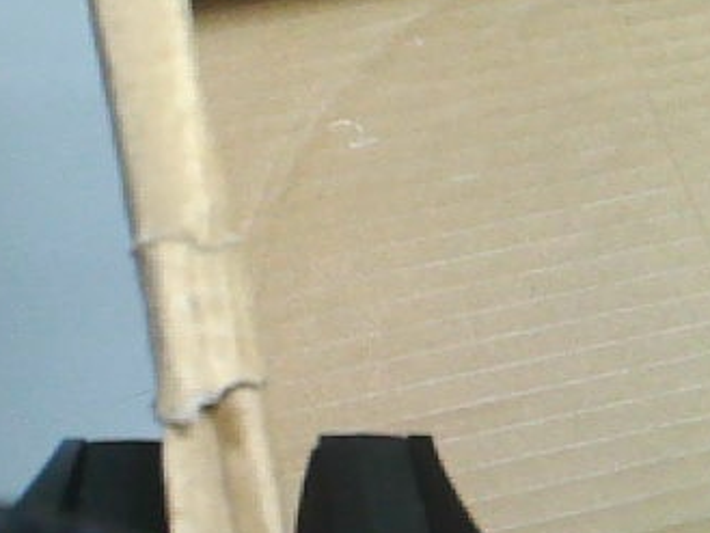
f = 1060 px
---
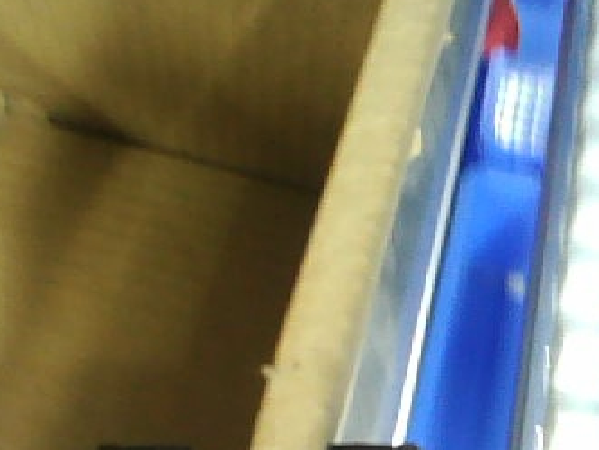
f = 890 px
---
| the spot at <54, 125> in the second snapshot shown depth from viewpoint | 344 mm |
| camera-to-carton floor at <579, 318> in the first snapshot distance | 308 mm |
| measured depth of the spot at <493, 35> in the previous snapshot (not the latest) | 341 mm |
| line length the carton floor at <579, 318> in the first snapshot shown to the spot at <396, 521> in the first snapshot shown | 220 mm |
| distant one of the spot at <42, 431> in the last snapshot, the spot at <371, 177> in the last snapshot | The spot at <42, 431> in the last snapshot |
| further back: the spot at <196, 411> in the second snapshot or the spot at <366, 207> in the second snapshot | The spot at <196, 411> in the second snapshot |
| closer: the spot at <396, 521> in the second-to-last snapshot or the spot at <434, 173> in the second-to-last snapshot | The spot at <396, 521> in the second-to-last snapshot |
